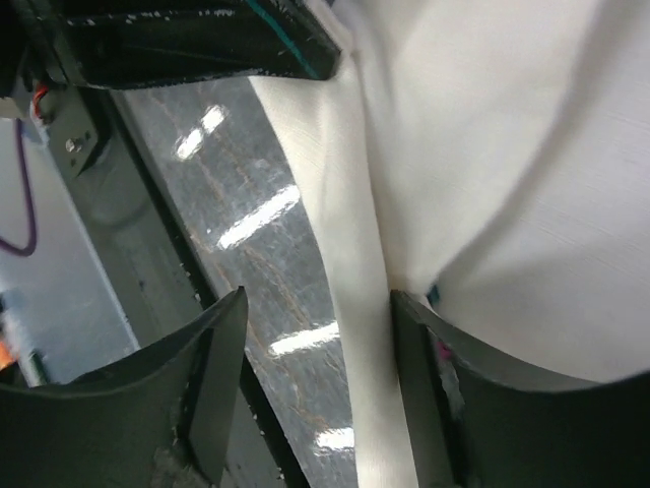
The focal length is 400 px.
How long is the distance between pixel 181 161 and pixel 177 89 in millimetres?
41

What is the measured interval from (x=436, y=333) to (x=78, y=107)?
0.301 meters

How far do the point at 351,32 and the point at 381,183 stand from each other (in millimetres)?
56

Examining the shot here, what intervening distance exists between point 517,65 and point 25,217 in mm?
495

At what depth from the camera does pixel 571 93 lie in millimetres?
117

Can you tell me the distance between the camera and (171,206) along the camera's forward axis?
0.866 feet

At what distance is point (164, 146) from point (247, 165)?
0.249ft

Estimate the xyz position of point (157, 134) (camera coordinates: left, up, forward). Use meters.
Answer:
(0.105, 0.070, 0.250)

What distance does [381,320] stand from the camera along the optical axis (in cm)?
15.3

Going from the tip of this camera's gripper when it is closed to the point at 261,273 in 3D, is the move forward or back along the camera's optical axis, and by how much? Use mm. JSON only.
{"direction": "forward", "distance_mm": 77}

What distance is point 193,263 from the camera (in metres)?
0.267

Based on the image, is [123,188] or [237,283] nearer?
[237,283]

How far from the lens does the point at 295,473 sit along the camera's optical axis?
263 mm

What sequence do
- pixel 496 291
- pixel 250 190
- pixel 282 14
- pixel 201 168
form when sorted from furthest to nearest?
1. pixel 201 168
2. pixel 250 190
3. pixel 496 291
4. pixel 282 14

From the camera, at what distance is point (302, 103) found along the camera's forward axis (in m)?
0.153

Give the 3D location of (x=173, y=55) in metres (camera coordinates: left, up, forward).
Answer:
(0.048, 0.061, 0.127)

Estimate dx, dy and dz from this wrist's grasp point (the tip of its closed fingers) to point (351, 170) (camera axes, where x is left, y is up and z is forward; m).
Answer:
(-0.013, 0.049, 0.001)

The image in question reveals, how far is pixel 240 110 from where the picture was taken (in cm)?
20.1

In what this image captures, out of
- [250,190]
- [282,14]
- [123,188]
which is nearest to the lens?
[282,14]

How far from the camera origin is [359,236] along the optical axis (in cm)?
15.1

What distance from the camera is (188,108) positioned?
225 millimetres

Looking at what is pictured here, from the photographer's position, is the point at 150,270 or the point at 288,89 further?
the point at 150,270

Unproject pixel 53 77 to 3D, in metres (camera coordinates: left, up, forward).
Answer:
(0.079, 0.049, 0.115)

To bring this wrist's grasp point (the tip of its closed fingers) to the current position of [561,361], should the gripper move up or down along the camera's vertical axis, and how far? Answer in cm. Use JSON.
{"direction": "down", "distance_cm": 2.1}

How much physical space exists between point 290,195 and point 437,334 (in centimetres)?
11.7

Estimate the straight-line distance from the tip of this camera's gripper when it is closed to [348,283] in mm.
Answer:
15

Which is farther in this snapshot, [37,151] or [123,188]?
[37,151]
